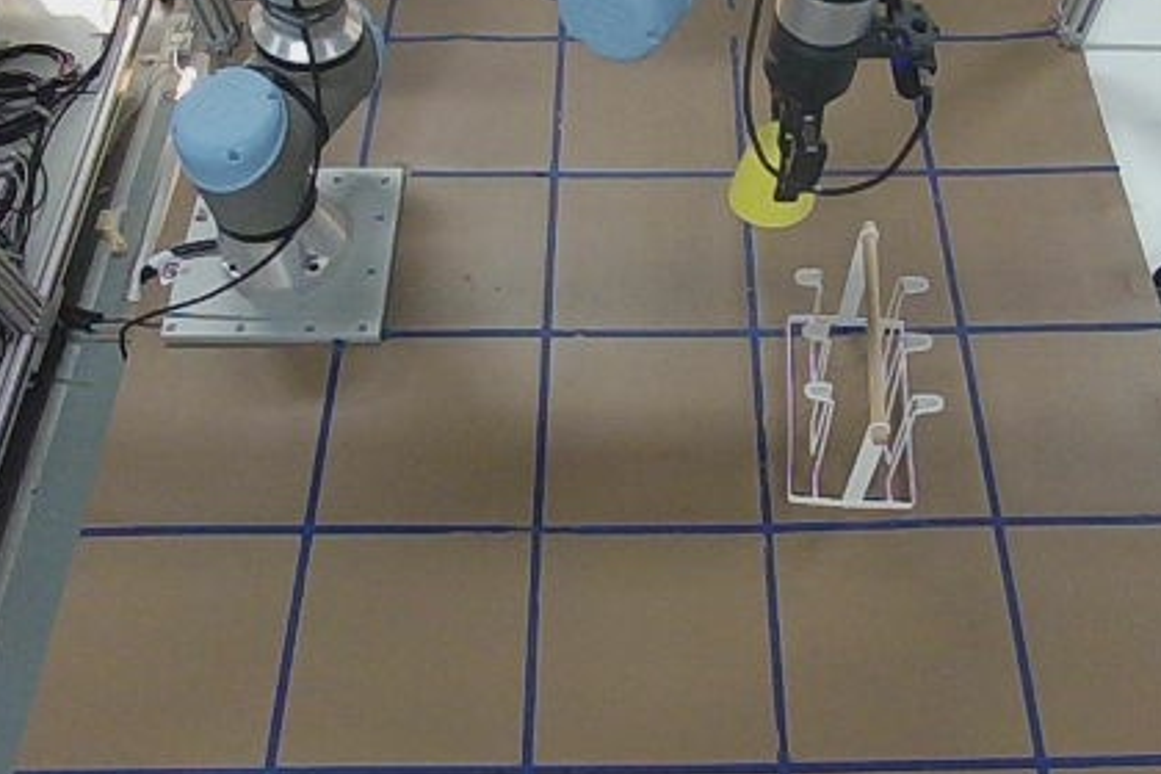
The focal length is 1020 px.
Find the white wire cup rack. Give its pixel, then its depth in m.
(847, 369), 1.146 m
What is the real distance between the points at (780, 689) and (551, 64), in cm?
87.8
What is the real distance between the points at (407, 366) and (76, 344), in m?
1.337
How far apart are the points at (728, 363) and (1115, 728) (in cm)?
53.0
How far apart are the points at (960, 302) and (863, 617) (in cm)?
40.6
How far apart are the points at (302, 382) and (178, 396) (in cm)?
13.7
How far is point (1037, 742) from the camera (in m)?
0.954
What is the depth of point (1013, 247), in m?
1.231
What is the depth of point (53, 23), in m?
2.388
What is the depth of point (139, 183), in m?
2.313
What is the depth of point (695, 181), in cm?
129.5
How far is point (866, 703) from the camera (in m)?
0.973
